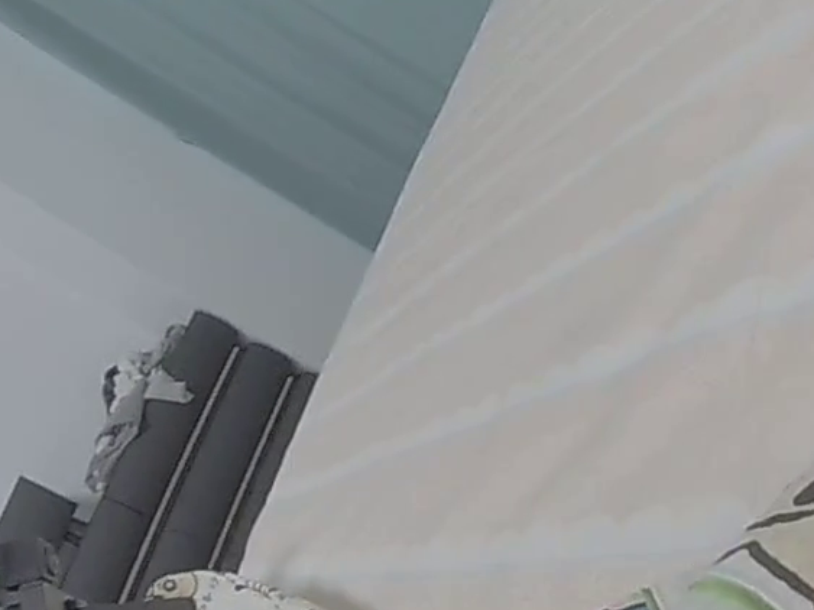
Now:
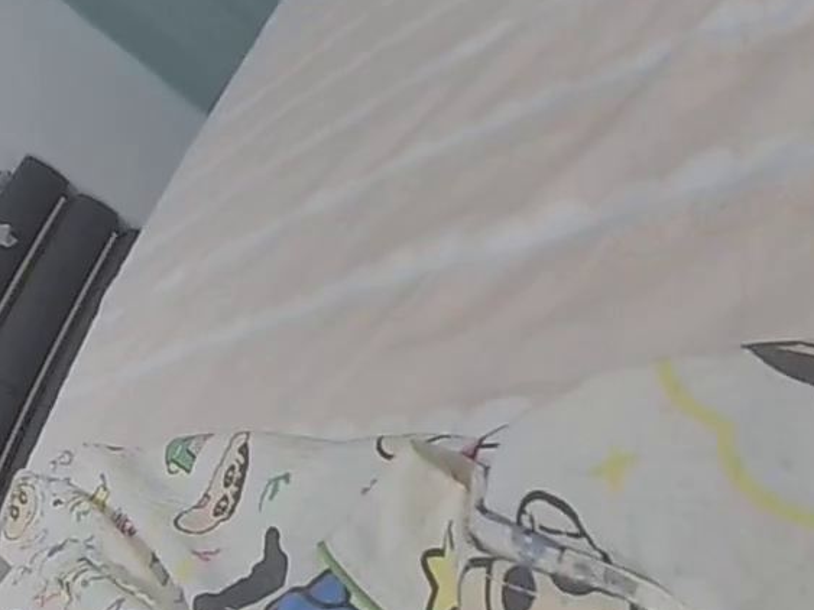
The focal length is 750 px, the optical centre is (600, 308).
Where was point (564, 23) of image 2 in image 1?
[725, 371]
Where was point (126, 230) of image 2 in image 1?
[303, 374]
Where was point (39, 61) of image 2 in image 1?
[201, 217]
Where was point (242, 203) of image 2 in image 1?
[365, 495]
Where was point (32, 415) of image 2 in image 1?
[219, 567]
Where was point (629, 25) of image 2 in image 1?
out of view
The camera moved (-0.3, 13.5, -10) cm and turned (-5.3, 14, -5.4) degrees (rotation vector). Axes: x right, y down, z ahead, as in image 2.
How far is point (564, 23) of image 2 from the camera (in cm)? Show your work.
In image 1: (725, 371)
Lens distortion: too large to triangulate
Depth ~ 34.7 cm
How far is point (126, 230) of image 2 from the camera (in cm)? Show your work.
In image 1: (303, 374)
Lens distortion: too large to triangulate
Depth ~ 201.1 cm
